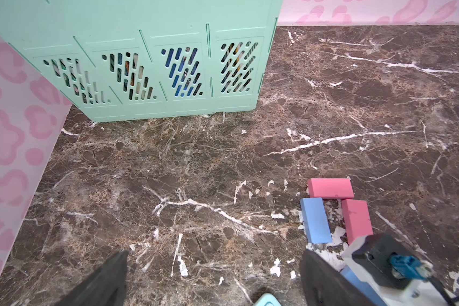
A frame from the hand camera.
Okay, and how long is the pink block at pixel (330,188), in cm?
About 6.6cm
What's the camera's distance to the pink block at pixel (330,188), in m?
About 0.283m
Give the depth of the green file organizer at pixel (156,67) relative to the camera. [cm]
About 26.0cm
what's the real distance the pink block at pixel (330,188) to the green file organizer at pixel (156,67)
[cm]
About 31.4cm
